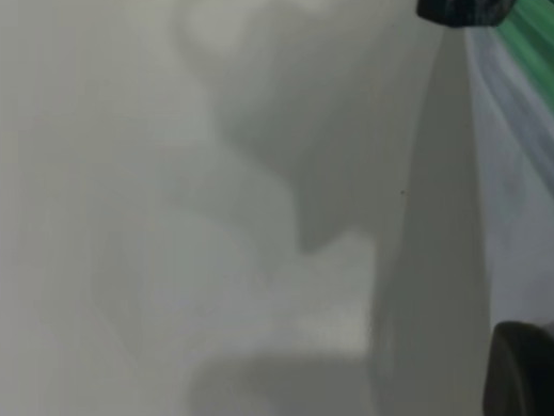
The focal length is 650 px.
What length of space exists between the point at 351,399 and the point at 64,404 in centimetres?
10.6

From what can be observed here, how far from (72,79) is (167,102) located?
1.59 inches

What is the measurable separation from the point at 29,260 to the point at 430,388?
16.0 cm

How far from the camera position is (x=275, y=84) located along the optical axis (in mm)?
272

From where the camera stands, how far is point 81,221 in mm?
261

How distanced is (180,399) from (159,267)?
0.166 feet

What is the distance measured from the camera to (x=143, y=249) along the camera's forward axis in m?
0.258

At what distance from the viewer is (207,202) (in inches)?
10.28

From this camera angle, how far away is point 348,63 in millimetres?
273

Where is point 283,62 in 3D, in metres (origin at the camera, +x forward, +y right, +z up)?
(0.274, 0.003, 0.061)

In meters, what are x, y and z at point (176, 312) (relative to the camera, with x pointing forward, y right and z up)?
(0.251, -0.038, -0.040)

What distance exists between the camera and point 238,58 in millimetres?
275

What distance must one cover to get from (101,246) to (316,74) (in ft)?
0.365

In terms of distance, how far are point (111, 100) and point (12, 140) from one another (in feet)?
0.138

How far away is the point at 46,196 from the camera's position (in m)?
0.263

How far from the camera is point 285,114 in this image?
0.269 m

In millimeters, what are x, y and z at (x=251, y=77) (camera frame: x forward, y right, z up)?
(273, -11, 54)

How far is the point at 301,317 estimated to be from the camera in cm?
24.7
